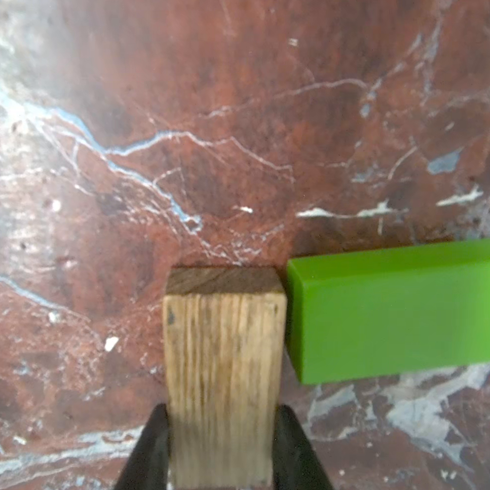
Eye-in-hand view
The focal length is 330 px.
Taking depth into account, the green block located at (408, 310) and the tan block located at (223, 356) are 4.8 centimetres apart.
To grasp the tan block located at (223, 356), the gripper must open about 2.9 centimetres.
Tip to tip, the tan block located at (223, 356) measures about 5.8 centimetres.
